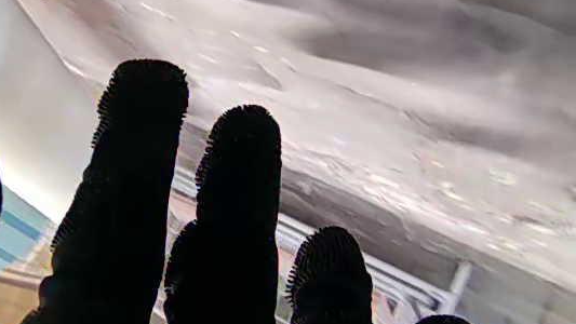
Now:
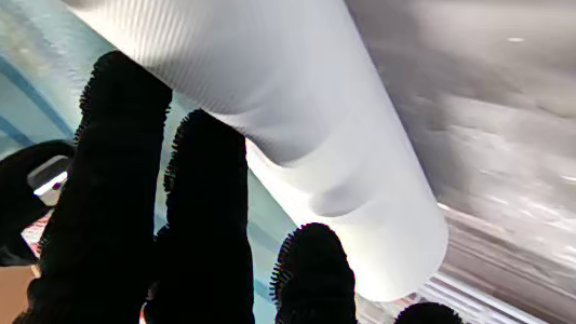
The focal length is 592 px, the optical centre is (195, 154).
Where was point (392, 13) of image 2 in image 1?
out of view
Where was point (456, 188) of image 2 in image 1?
hidden
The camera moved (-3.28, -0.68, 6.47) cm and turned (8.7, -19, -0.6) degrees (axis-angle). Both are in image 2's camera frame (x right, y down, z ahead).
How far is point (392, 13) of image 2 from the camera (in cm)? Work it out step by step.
Same point in image 1: out of view, so can't triangulate
Depth ≈ 13.1 cm
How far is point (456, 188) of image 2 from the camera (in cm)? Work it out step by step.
Same point in image 1: hidden, so can't triangulate
Depth ≈ 22.4 cm
